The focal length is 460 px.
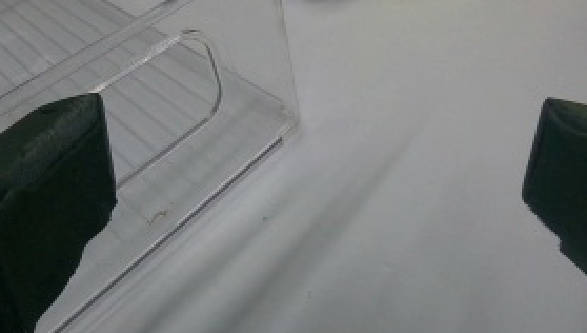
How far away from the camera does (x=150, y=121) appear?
0.645ft

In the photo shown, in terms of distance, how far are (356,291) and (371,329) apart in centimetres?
1.2

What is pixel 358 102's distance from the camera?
0.623 ft

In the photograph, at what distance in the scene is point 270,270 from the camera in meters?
0.15

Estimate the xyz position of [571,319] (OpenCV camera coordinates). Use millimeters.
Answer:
(75, 41, 127)

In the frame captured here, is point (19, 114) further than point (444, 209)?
No

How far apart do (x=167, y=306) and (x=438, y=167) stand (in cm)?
10.3

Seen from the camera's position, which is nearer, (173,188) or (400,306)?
(400,306)

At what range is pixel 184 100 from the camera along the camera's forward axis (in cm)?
20.3

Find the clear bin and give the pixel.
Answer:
(104, 41)

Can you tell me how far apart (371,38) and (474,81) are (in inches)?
2.08

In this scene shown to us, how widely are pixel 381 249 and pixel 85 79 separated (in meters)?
0.10

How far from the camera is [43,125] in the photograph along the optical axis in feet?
0.25

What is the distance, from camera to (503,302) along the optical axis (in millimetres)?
132

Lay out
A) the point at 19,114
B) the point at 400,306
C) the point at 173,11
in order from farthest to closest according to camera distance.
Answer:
the point at 400,306, the point at 173,11, the point at 19,114

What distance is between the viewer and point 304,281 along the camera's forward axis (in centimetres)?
14.4

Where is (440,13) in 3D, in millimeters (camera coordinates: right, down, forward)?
(72, -75, 219)

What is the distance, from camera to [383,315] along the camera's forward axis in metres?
0.14
